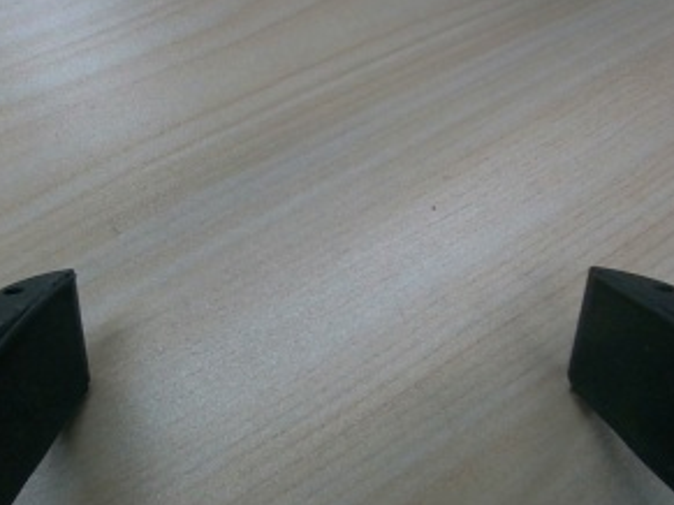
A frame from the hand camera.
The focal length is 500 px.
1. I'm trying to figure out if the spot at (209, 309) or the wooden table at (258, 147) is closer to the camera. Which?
spot at (209, 309)
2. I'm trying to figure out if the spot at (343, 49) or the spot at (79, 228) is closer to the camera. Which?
spot at (79, 228)
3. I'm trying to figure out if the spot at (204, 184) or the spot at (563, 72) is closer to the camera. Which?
spot at (204, 184)
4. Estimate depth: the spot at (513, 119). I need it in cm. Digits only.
16.3
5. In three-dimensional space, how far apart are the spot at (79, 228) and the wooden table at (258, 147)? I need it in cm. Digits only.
5.6
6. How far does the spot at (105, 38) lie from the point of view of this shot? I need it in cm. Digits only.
16.5
